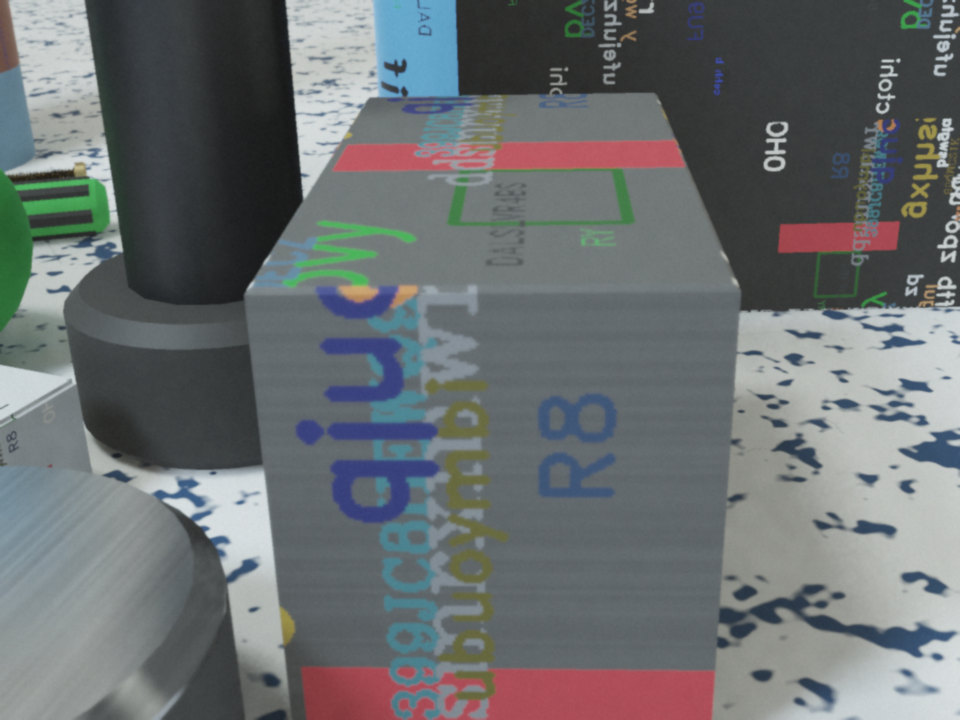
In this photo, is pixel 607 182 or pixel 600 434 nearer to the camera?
pixel 600 434

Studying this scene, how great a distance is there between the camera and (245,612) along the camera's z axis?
0.715 ft

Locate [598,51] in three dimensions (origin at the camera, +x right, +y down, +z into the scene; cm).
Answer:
(3.1, -8.0, 31.3)

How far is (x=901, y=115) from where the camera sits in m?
0.320

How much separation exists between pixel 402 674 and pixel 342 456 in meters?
0.037

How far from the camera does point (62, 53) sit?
0.783m

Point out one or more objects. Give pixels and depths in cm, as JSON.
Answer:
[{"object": "box", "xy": [498, 416], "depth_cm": 15.9}]

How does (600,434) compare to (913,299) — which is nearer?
(600,434)

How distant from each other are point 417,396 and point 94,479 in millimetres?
65

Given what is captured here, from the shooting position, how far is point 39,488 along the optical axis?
7.50 inches

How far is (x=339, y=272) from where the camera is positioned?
6.24 inches

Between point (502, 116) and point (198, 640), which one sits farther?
point (502, 116)

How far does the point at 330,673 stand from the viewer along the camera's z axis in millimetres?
178

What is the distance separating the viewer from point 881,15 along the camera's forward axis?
31.0 centimetres

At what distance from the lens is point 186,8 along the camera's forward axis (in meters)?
0.237

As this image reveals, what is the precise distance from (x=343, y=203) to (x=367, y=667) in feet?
0.233

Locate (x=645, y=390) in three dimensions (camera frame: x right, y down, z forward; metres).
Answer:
(0.022, 0.004, 0.157)

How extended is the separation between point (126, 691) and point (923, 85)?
260 millimetres
